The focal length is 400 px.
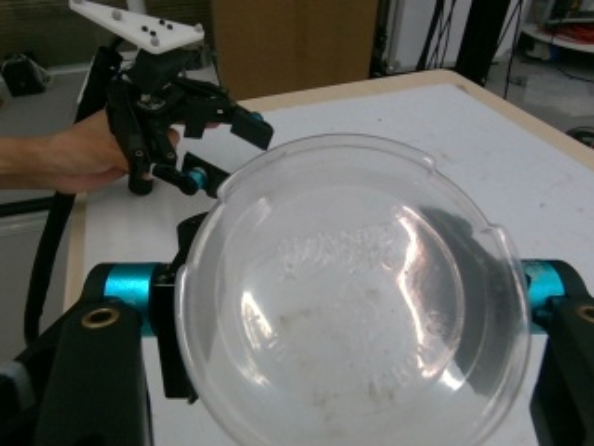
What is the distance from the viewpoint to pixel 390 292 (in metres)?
0.088

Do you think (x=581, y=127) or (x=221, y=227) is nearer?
(x=221, y=227)

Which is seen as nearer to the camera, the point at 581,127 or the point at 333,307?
the point at 333,307

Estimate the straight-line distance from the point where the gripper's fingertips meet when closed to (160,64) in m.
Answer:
0.247

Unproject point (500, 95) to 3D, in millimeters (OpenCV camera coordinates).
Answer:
(1046, -657, 2120)

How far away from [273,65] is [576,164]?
145.1 centimetres

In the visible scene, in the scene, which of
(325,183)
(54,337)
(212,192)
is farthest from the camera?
(212,192)

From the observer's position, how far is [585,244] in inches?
13.64

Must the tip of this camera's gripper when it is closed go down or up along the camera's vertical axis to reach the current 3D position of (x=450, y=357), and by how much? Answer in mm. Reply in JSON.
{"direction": "down", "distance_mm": 21}

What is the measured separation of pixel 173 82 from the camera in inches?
13.28

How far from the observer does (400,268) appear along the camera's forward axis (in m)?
0.090

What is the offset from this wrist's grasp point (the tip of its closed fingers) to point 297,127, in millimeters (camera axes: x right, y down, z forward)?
(-3, -127, 396)

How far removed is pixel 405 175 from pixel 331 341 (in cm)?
4.1

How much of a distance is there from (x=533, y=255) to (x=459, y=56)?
1.236 m

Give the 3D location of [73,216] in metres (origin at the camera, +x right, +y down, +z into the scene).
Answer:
(-0.220, -0.006, 0.385)

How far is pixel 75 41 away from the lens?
208.5cm

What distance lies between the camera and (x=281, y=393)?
0.269 ft

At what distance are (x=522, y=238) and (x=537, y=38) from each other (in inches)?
102.54

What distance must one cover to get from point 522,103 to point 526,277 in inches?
91.73

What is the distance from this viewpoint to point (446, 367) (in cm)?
8.4

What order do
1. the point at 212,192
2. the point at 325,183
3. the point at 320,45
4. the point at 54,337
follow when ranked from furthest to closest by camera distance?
the point at 320,45, the point at 212,192, the point at 325,183, the point at 54,337

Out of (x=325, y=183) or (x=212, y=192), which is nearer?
(x=325, y=183)

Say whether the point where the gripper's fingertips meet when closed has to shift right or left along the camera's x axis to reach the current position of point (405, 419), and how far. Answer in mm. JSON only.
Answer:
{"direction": "right", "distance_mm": 18}

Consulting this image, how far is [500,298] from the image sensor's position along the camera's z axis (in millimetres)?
84

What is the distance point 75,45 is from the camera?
209.3cm

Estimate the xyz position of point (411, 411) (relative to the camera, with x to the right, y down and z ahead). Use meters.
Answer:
(0.023, 0.038, 0.082)

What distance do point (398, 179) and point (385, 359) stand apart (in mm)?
40
